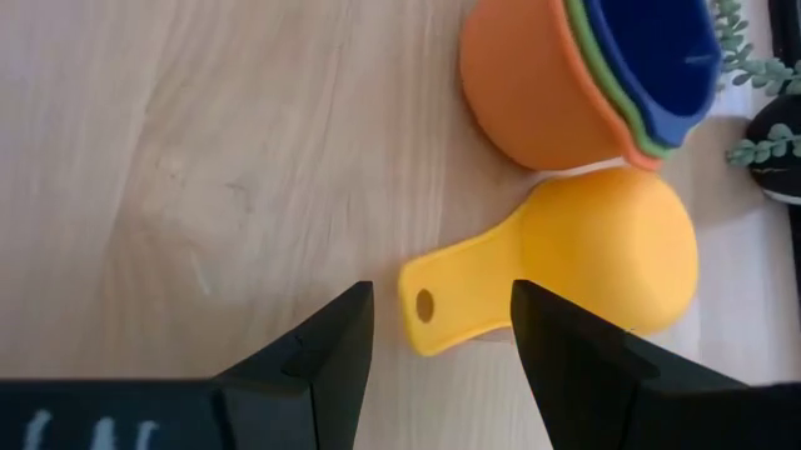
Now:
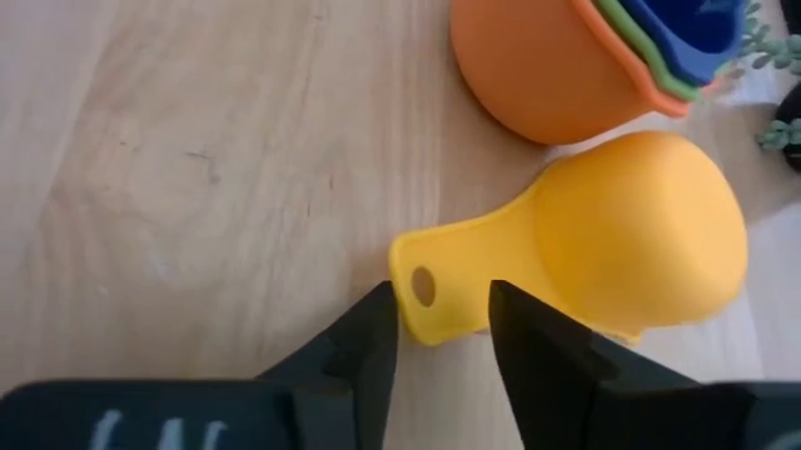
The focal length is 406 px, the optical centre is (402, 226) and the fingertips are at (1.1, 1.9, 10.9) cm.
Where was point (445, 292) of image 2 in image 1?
[442, 309]
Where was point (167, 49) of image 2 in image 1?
[208, 85]
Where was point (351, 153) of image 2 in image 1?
[365, 180]
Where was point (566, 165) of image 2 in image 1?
[551, 192]
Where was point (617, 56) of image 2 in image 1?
[604, 118]
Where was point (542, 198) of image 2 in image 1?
[529, 220]
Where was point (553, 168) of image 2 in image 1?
[540, 190]
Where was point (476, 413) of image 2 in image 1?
[460, 412]
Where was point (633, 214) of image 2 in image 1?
[604, 249]
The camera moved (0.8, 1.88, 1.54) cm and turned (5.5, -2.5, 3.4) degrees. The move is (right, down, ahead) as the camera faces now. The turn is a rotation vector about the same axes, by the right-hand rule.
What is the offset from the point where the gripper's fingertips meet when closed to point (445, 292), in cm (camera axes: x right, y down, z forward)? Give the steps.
Match in image 1: (442, 309)
Lens distortion: small
Without the rotation = (442, 309) rotated by (-5.5, 2.5, -3.4) degrees = (467, 348)
Disparity in y = 348 − 292 = 56 px
Pixels from centre = 348 − 226 = 122 px
Depth = (focal length × move down − pixels from centre × move ahead) ÷ disparity = (406 × 1.88 − 122 × 1.54) ÷ 56 = (763.28 − 187.88) ÷ 56 = 575.4 ÷ 56 = 10.3 cm
Right of the camera = (x − centre x) × depth ÷ focal length = (445 − 402) × 10.3 ÷ 406 = 1.1 cm
Down from the camera = (y − centre y) × depth ÷ focal length = (292 − 226) × 10.3 ÷ 406 = 1.7 cm
From the fingertips = (right, down, depth) − fingertips = (1.1, 1.7, 10.3) − (1.1, 1.9, 10.9) = (0.0, -0.2, -0.6) cm
Would closing now pinch that exact spot? yes
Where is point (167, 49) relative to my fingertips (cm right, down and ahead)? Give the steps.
Match in image 1: (208, 85)
Lens distortion: small
Without the rotation = (208, 85) rotated by (-5.5, 2.5, -3.4) degrees = (228, 140)
Disparity in y = 140 − 49 = 91 px
Pixels from centre = 140 − 226 = -86 px
Depth = (focal length × move down − pixels from centre × move ahead) ÷ disparity = (406 × 1.88 − (-86) × 1.54) ÷ 91 = (763.28 − (-132.44)) ÷ 91 = 895.72 ÷ 91 = 9.8 cm
Right of the camera ≈ -5.8 cm
Down from the camera ≈ -4.4 cm
From the fingertips = (right, down, depth) − fingertips = (-5.8, -4.4, 9.8) − (1.1, 1.9, 10.9) = (-6.9, -6.3, -1.1) cm
Would closing now pinch that exact spot? no
